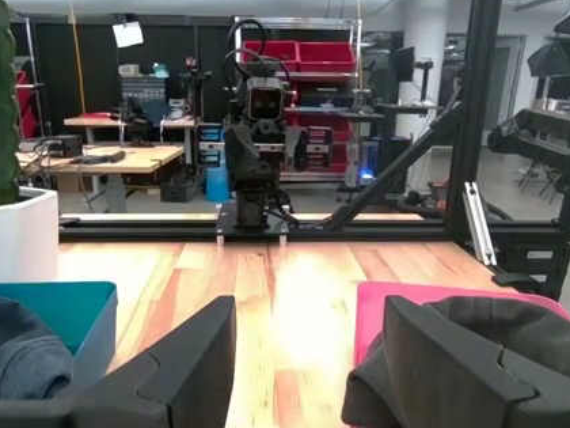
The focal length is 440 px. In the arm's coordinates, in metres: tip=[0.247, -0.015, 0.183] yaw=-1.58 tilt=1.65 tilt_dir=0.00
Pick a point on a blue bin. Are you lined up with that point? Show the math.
Blue bin: pixel (73, 306)
Spot straight below the gripper: below the image
Error right in the image: about -0.212 m
Error up in the image: about 0.310 m
Image right, in the arm's axes = (cos(yaw), sin(yaw)) = (cos(-1.58), sin(-1.58)) = (-0.009, -1.000)
Image up, in the arm's axes = (-sin(yaw), cos(yaw)) = (1.000, -0.009)
Move = error right * image right + error up * image up = -0.212 * (-0.009, -1.000) + 0.310 * (1.000, -0.009) = (0.312, 0.209) m
Goal = tip + move = (0.247, -0.015) + (0.312, 0.209) = (0.559, 0.194) m
Length of the move = sqrt(0.312^2 + 0.209^2) = 0.376 m
Lined up (within 0.02 m)? 0.376 >= 0.02, so no
